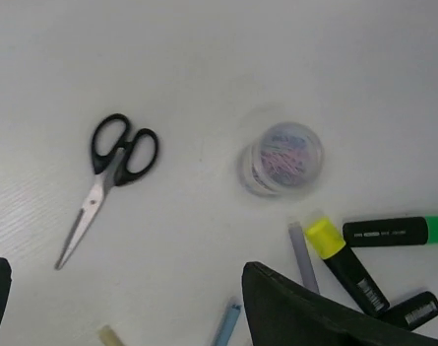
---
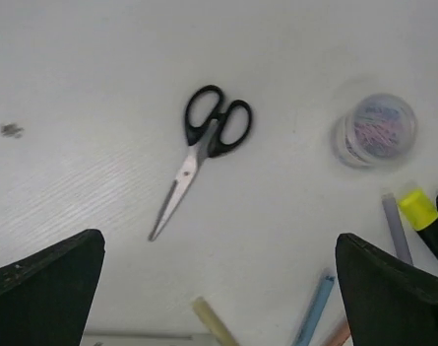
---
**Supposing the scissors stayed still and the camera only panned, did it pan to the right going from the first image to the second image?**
no

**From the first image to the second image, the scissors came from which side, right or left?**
left

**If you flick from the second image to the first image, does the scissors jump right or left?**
left

